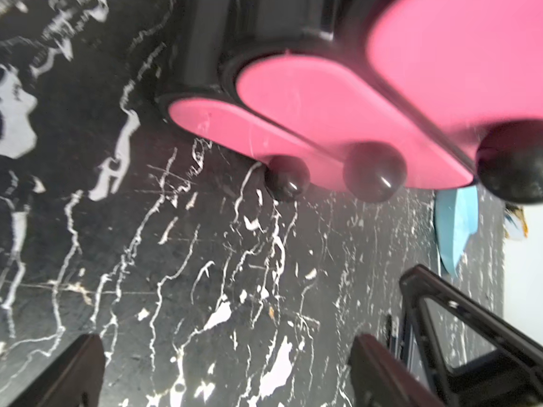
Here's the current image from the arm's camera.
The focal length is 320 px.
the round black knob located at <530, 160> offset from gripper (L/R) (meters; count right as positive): 0.103
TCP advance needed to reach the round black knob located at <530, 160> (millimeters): 36
